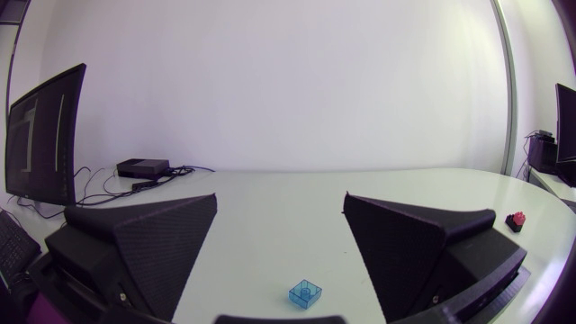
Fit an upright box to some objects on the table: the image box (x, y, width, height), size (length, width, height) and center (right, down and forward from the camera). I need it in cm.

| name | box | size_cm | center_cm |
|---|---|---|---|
| blue transparent plastic box | [289, 280, 33, 29] | [3.3, 3.1, 2.3] | [2.5, 18.4, 23.6] |

